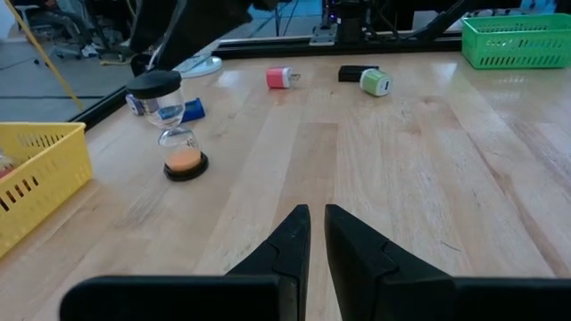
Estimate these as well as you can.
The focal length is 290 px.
Would sliding the pink block located at column 278, row 77 a little rightward in the image bring it nearer to the green-and-white block located at column 375, row 82?

yes

Which of the green-and-white block located at column 375, row 82 or the pink block located at column 278, row 77 could be slid left, as the camera sees it, without getting any closer to the other?

the pink block

Swiping the black block located at column 357, row 71 away from the gripper: left or right, from the camera's view?

right

